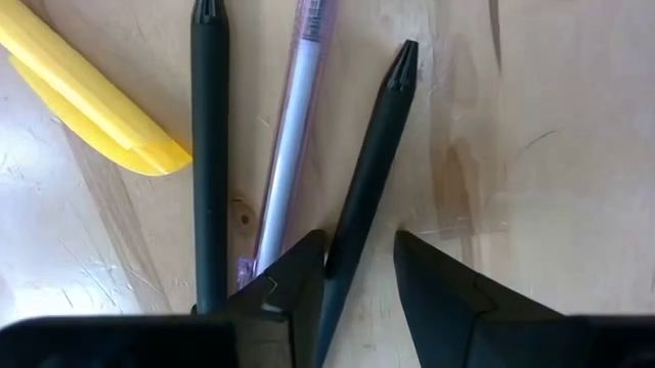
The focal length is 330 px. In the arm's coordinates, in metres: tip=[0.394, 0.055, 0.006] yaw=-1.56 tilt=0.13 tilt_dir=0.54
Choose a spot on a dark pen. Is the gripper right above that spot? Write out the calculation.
Dark pen: pixel (370, 168)
Where the gripper would land: (360, 245)
Error right in the picture ≈ 0.002 m
Error up in the picture ≈ 0.028 m
Picture right, in the arm's axes = (cos(yaw), sin(yaw)) = (cos(-1.56), sin(-1.56)) = (0.011, -1.000)
Picture up, in the arm's axes = (-sin(yaw), cos(yaw)) = (1.000, 0.011)
Move = error right × picture right + error up × picture up = 0.002 × (0.011, -1.000) + 0.028 × (1.000, 0.011) = (0.028, -0.002) m
New position = tip + move = (0.394, 0.055) + (0.028, -0.002) = (0.422, 0.053) m
Distance to move = √(0.028² + (-0.002)²) = 0.028 m
Lined up (within 0.02 m)? 0.028 ≥ 0.02, so no
